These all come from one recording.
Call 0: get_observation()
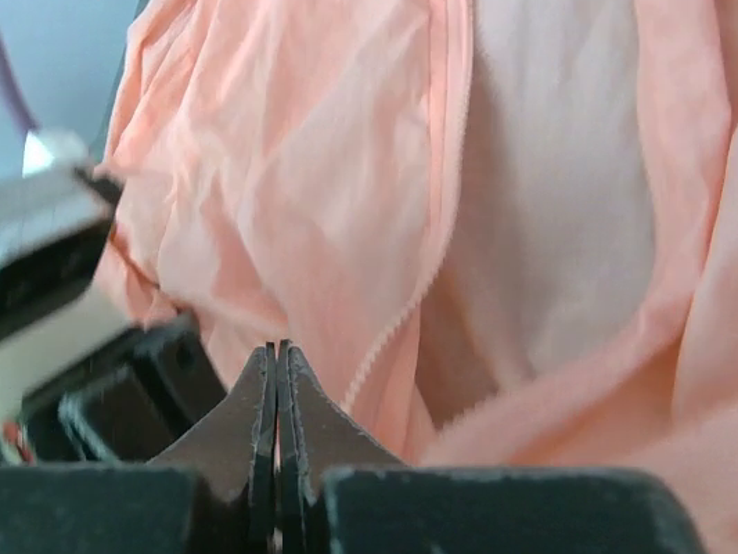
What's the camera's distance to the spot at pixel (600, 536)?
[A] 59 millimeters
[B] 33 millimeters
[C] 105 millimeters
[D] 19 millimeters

[B]

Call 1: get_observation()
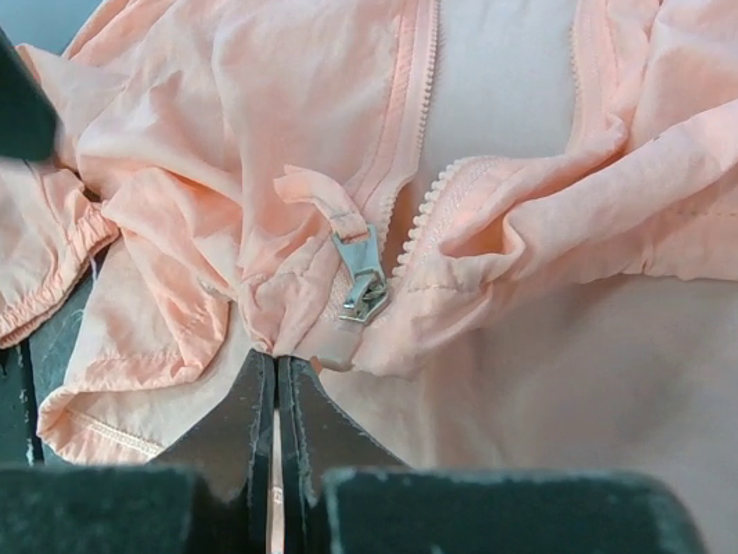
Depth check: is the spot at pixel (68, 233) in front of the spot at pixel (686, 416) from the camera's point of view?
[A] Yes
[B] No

[B]

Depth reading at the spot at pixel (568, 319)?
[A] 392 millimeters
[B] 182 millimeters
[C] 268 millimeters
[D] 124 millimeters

[B]

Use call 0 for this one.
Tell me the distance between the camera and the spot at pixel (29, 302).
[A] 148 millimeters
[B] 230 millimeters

[A]

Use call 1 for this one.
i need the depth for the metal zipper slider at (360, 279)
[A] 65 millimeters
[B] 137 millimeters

[B]

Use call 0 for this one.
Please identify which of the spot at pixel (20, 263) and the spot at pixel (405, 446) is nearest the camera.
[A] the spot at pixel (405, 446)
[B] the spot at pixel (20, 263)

[B]

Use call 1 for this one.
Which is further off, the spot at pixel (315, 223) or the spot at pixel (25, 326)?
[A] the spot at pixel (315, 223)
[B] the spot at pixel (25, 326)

[B]

